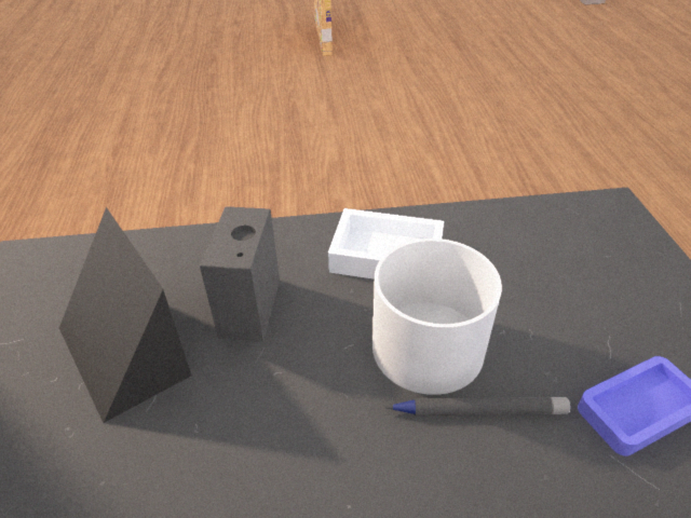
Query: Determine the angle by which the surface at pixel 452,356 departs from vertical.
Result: 0 deg
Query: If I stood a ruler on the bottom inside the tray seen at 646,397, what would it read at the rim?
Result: 8 millimetres
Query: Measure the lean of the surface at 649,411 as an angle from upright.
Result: 90 deg
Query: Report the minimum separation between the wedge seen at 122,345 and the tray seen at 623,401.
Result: 280 millimetres
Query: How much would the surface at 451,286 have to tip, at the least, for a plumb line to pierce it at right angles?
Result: 90 deg
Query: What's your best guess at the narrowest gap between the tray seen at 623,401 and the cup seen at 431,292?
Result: 70 millimetres
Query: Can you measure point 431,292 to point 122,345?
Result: 235 millimetres
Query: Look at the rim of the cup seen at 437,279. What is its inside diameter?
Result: 82 millimetres
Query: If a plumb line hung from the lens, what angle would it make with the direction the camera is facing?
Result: 48 deg
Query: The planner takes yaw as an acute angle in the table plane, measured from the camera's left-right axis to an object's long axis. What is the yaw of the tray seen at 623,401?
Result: 26 deg
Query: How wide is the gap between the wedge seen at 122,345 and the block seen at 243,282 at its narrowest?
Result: 32 millimetres
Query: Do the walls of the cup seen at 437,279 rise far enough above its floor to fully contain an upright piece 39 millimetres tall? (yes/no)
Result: Yes
